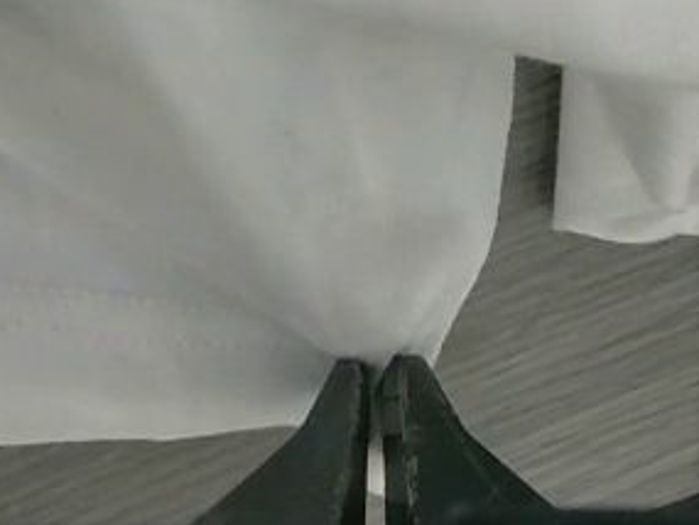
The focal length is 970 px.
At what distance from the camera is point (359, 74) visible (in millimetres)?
125

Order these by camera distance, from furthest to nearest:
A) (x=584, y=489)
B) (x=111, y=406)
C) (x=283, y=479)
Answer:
(x=584, y=489) → (x=111, y=406) → (x=283, y=479)

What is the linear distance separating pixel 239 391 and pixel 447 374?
3.3 cm

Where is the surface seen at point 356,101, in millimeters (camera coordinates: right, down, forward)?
(1, -21, 127)

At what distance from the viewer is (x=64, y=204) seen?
0.130 metres

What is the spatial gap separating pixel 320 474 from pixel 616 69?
0.055 m

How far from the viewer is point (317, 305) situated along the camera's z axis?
0.139 m

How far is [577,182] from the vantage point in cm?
13.5

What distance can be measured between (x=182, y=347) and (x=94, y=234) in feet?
0.068

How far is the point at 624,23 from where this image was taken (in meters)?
0.102

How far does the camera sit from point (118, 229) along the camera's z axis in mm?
133

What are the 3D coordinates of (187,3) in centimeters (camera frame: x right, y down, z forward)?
(-2.0, -3.1, 11.8)

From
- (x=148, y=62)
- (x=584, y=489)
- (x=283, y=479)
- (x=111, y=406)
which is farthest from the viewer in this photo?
(x=584, y=489)

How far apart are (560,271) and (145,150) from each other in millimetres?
65

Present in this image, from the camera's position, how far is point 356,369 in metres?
0.137

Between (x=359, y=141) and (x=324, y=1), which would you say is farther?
(x=359, y=141)

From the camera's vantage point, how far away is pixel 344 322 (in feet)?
0.460

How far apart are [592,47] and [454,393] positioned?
0.068m

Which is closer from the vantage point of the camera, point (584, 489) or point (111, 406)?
point (111, 406)

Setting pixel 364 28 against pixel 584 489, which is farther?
pixel 584 489

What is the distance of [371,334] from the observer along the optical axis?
14.2cm

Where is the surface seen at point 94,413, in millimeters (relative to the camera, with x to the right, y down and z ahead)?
(-37, 22, 142)
